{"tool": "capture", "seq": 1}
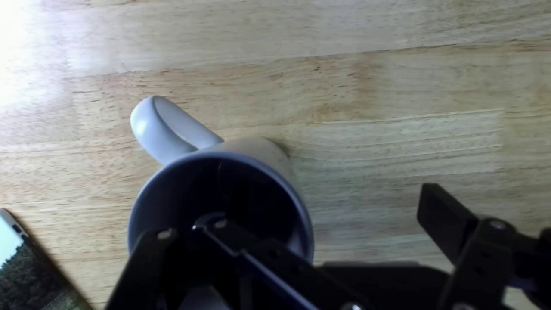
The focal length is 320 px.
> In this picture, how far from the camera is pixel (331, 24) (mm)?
roughly 243mm
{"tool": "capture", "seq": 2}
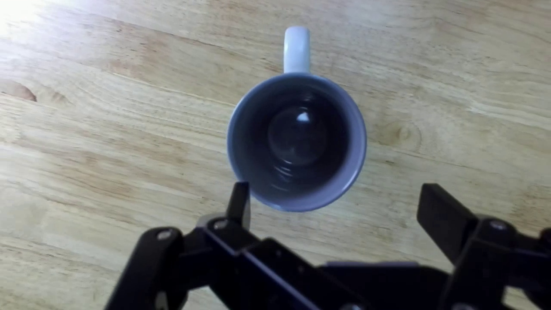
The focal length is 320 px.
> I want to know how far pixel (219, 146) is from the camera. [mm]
roughly 325mm
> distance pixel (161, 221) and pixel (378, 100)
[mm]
roughly 257mm
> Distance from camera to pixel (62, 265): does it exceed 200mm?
yep
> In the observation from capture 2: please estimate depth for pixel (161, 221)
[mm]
roughly 340mm
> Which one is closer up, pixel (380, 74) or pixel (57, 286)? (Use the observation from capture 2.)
pixel (380, 74)
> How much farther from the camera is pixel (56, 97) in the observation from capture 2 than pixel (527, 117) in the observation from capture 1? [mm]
82mm
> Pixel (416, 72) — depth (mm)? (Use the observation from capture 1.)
roughly 247mm
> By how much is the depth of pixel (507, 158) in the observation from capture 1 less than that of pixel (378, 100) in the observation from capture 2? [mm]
50mm
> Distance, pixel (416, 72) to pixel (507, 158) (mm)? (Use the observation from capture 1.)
roughly 104mm
